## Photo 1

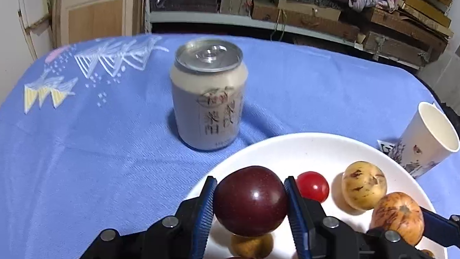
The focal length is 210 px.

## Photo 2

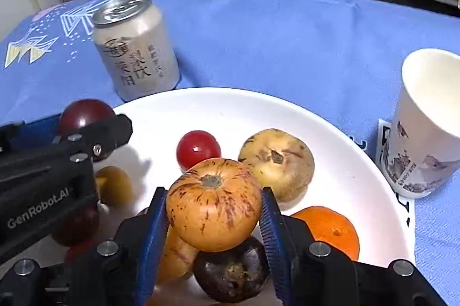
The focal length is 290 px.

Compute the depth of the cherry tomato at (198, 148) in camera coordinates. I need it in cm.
18.1
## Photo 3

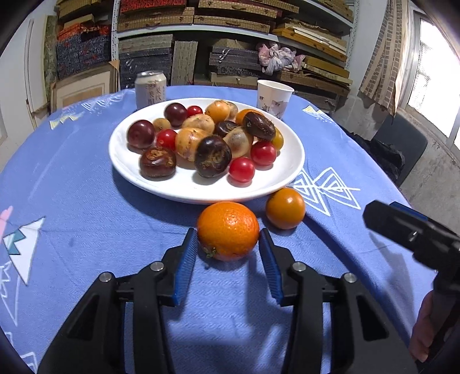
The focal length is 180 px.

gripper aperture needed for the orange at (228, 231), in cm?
4.3
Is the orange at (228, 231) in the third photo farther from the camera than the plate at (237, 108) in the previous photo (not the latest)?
no
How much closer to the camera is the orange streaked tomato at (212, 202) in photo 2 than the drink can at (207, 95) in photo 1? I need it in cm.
4.9
